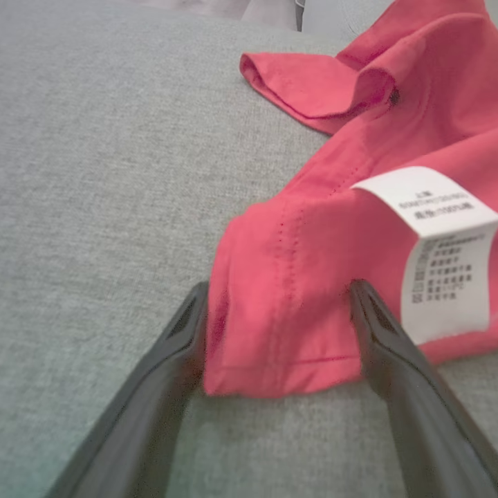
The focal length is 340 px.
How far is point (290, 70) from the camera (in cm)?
18.1
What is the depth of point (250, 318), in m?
0.09
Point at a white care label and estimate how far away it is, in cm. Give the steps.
Pixel: (445, 303)
Endpoints: (414, 167), (473, 330)
Apparent size = sqrt((473 - 414)**2 + (330 - 167)**2) = 173 px
Actual size ~ 5.2 cm
Distance = focal length * actual size / apparent size = 340 * 5.2 / 173 = 10.2 cm
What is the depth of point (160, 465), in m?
0.07
